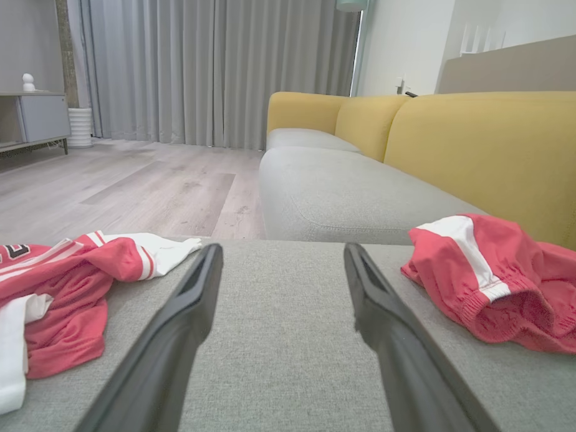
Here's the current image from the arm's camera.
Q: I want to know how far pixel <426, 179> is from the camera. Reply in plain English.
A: Roughly 1.27 metres.
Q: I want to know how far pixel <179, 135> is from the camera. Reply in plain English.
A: Roughly 3.63 metres.
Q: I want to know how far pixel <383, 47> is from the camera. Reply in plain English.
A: Roughly 2.72 metres.
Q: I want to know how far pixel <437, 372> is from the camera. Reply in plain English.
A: Roughly 0.06 metres.
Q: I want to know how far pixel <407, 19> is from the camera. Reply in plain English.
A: Roughly 2.27 metres.
